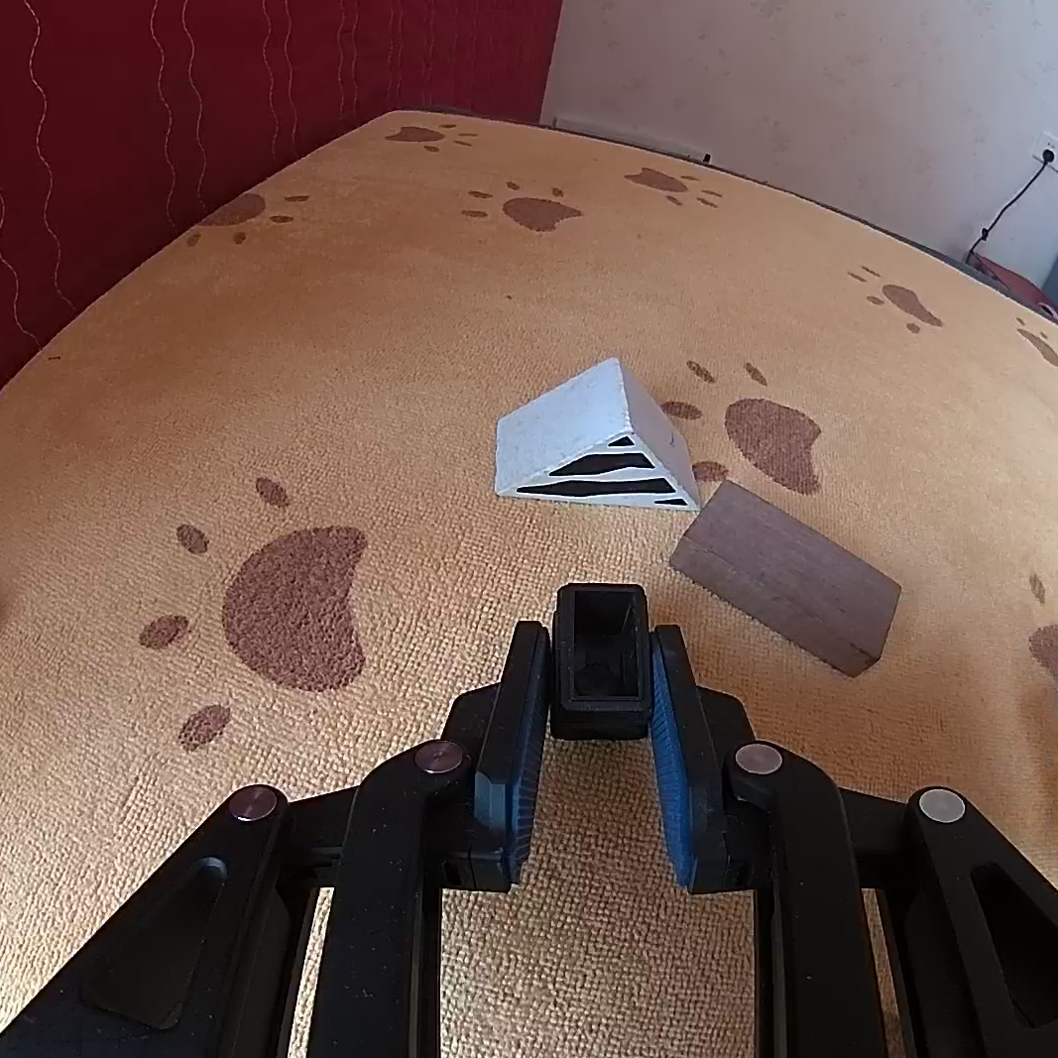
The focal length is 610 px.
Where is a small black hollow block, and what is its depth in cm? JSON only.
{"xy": [601, 652], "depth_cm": 11.5}
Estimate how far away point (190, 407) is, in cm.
15.8
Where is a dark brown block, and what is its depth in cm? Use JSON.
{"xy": [785, 588], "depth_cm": 14.4}
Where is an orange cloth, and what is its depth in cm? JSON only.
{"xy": [394, 325], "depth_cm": 20.2}
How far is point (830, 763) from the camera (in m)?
0.127
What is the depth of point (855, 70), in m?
1.155
